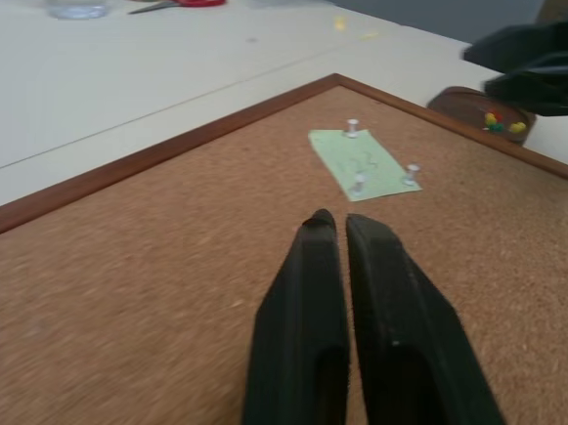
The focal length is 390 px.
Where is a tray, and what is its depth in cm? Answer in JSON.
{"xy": [479, 117], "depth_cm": 33.8}
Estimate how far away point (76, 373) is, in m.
0.134
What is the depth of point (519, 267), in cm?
19.6
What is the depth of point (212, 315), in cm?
15.8
